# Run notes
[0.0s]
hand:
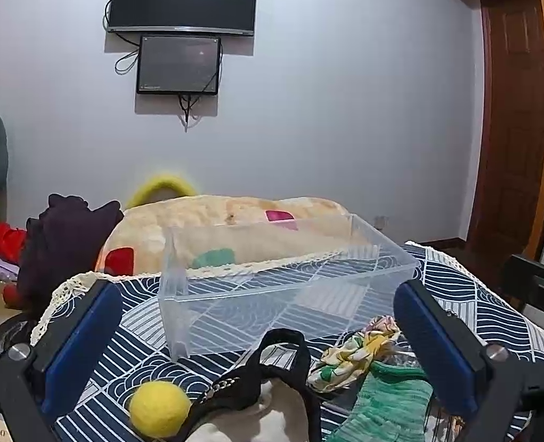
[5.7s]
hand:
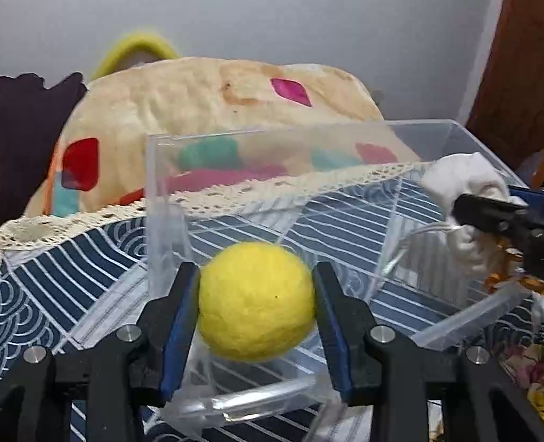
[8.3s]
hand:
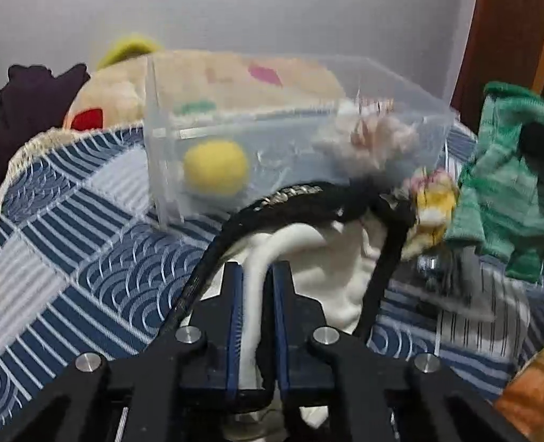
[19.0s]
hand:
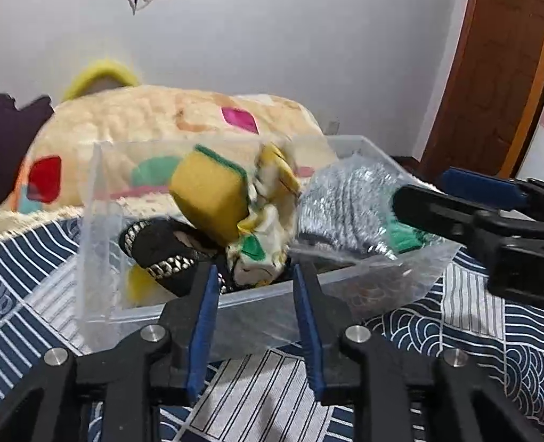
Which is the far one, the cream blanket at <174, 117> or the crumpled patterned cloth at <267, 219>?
cream blanket
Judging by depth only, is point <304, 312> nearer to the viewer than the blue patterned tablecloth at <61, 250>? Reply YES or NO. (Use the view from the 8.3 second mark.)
YES
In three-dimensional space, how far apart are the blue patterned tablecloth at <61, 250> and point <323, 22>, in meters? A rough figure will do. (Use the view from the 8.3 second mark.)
1.7
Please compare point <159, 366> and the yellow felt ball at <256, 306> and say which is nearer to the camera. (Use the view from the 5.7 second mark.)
point <159, 366>
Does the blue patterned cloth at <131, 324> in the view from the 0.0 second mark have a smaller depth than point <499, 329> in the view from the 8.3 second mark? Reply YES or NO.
NO
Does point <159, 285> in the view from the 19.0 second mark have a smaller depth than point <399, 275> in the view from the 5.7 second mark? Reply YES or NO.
YES
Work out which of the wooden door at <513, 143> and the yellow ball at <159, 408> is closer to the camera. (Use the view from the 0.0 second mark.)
yellow ball
